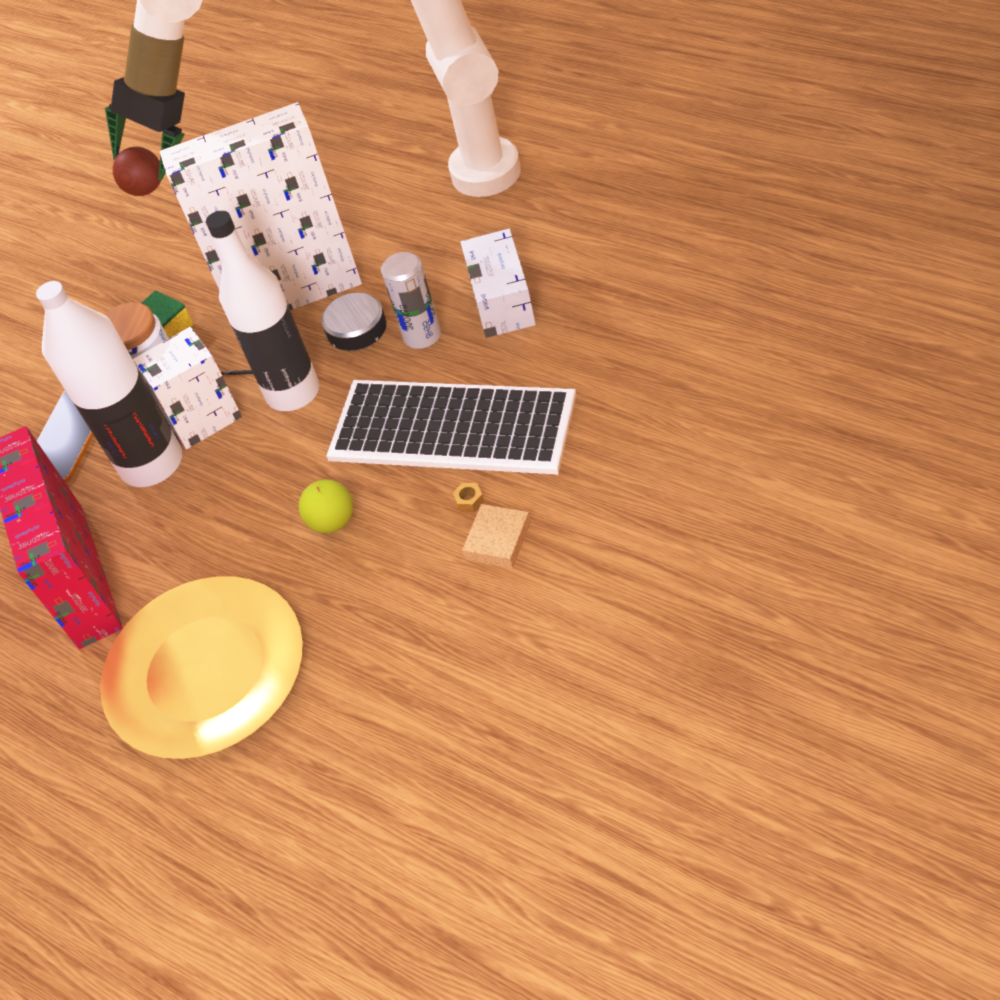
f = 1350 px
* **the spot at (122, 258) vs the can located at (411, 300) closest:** the can located at (411, 300)
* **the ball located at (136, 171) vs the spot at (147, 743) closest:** the spot at (147, 743)
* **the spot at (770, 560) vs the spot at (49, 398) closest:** the spot at (770, 560)
